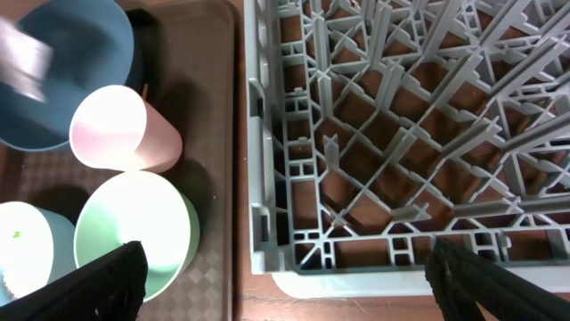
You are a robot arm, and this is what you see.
Would it be wrong to say the pink cup seen at (126, 139) is in the left half of the picture?
no

A puck slides from the brown tray seen at (183, 29) horizontally toward the right border of the image. Will it go over the image's central vertical line?
yes

Which side of the brown tray seen at (183, 29) do I nudge, right or left, so it ends up farther from the middle of the image?
right

